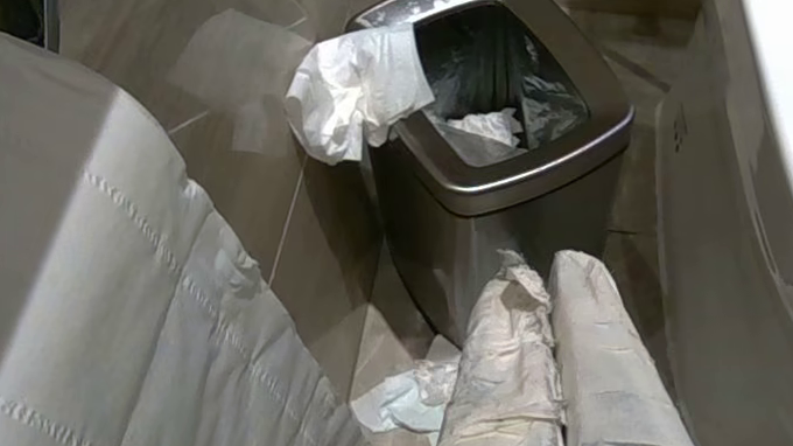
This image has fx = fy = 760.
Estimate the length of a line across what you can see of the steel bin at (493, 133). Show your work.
True size ≈ 21.9 cm
Endpoints: (376, 194), (613, 71)
Size in the image = √((613 - 376)² + (194 - 71)²) = 267 px
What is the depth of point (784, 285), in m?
0.41
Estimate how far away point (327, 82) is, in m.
0.58
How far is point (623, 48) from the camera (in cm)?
108.7
